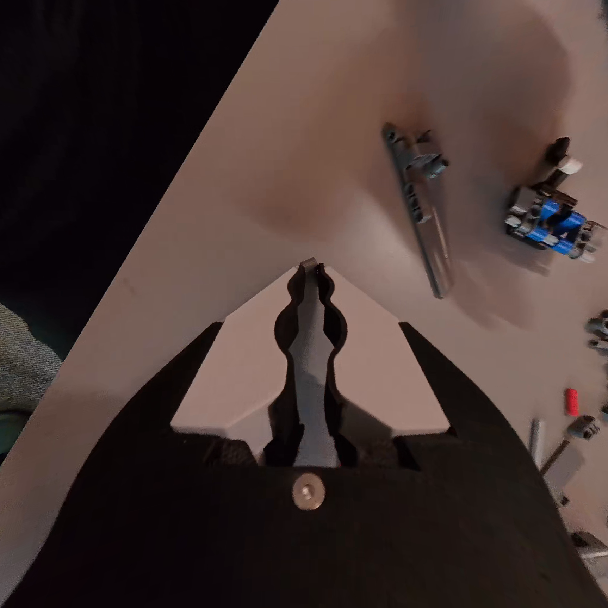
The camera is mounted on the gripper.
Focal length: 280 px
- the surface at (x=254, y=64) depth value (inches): 6.2
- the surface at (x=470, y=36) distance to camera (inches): 6.6
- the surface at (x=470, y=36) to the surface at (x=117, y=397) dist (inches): 11.6
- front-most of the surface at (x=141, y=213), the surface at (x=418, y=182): surface at (x=418, y=182)
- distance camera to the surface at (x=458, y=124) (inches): 6.6
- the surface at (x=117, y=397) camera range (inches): 5.9
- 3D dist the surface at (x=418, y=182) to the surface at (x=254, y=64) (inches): 4.5
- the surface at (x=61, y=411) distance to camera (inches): 5.8
